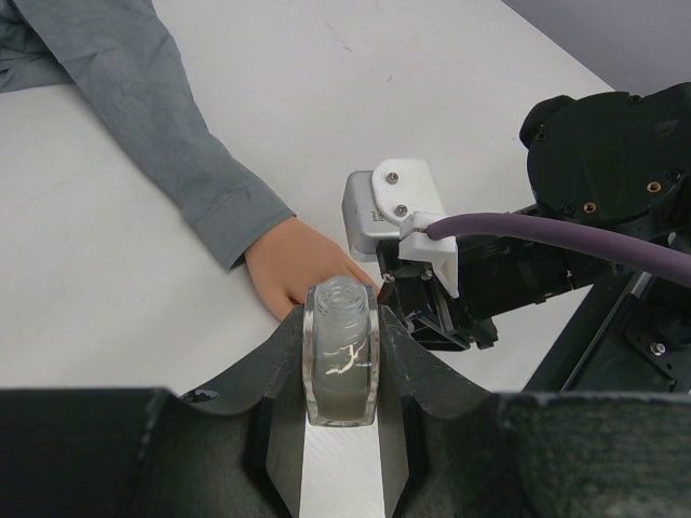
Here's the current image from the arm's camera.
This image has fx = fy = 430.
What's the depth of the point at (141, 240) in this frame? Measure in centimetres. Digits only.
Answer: 38.5
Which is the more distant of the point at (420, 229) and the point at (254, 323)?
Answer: point at (254, 323)
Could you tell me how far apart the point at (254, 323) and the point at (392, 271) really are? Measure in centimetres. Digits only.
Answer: 21.5
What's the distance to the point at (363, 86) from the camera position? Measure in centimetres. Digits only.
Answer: 51.6
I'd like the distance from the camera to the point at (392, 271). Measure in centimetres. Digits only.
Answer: 19.6
